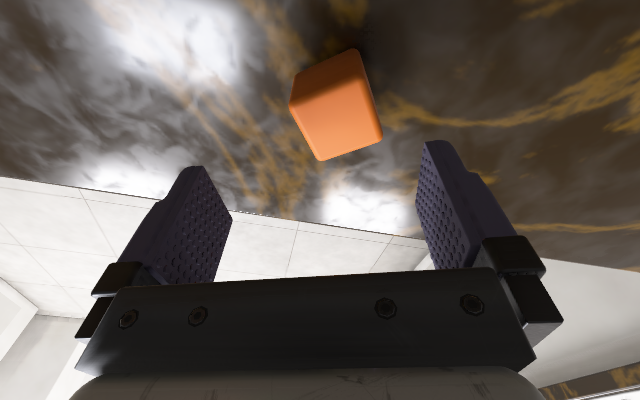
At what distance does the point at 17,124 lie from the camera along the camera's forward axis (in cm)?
23.8

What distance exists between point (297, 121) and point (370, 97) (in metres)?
0.05

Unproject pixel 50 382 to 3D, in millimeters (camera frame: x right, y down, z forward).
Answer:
(-2357, 1596, 2418)

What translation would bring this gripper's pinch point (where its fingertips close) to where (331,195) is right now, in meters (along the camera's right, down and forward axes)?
(0.014, 0.002, 0.161)

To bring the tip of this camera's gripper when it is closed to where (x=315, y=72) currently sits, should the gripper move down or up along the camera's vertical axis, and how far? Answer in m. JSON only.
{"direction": "up", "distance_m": 0.078}

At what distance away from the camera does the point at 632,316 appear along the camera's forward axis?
778 millimetres

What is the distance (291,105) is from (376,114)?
54mm

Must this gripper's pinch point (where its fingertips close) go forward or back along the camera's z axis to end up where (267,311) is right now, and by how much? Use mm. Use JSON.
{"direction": "back", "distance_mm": 68}

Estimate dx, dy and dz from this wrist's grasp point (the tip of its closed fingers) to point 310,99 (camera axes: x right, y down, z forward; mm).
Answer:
(-3, -53, 34)

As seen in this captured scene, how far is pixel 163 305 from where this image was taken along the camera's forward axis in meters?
0.07

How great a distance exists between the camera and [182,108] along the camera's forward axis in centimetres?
22.4

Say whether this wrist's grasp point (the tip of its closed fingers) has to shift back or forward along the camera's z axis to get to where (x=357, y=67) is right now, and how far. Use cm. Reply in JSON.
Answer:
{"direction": "forward", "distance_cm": 3.1}

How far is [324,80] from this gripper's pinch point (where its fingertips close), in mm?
76

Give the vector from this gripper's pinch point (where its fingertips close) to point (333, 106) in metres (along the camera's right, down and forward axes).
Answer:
(0.010, -0.050, 0.037)

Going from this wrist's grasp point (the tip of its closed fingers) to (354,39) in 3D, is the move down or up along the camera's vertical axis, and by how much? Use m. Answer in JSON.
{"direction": "up", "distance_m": 0.101}

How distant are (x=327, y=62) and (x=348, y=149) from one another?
60mm

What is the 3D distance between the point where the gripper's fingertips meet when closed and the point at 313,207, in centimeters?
17.6

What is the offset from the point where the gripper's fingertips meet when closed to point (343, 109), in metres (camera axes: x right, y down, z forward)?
(0.017, -0.049, 0.038)

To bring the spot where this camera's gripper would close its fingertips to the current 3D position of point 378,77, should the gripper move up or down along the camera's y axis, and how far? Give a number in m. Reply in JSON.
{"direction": "up", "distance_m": 0.084}

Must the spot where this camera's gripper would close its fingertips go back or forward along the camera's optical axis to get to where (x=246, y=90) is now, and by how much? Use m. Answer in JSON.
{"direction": "forward", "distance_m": 0.082}
